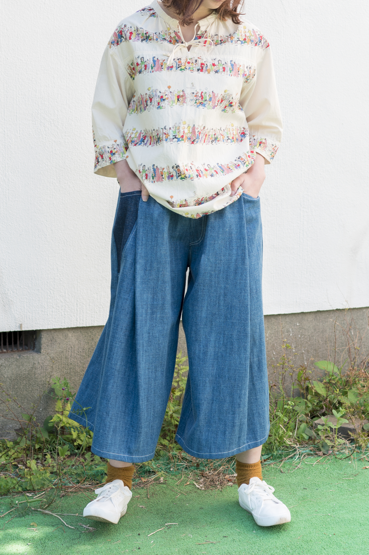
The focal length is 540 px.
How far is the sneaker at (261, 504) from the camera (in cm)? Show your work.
Opposite edges: (250, 478), (282, 523)
True span across the line of sight ≈ 15.9 cm
Apparent span = sqrt((282 - 250)^2 + (523 - 478)^2) = 55 px
Depth = focal length * true span / apparent span = 540 * 15.9 / 55 = 156.1 cm
